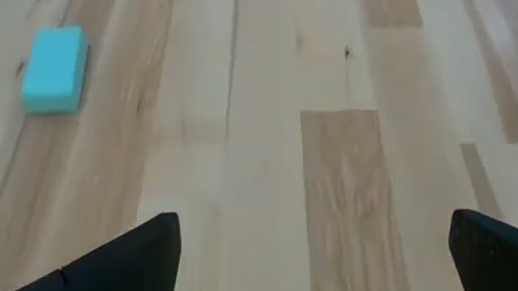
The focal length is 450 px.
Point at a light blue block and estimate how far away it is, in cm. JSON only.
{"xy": [56, 68], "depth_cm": 26.9}
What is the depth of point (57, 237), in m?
0.224
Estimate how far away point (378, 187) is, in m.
0.240
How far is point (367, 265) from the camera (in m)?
0.216
